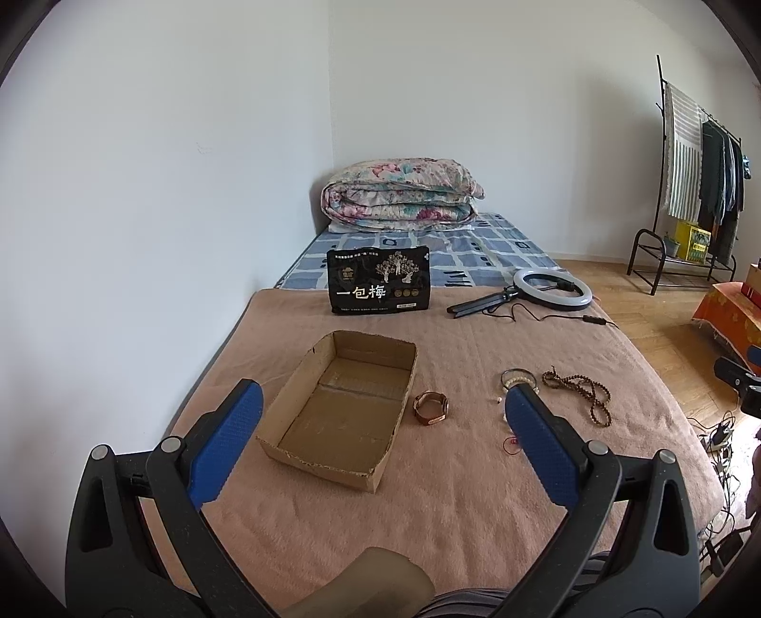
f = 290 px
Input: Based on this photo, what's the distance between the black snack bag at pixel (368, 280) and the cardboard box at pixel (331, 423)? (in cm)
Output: distance from the black snack bag at pixel (368, 280) to the cardboard box at pixel (331, 423) is roughly 34.4 cm
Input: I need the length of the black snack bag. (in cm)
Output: The true length of the black snack bag, not its pixel size, is 23.1 cm.
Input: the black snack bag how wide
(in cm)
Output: The estimated width of the black snack bag is 14.8 cm.
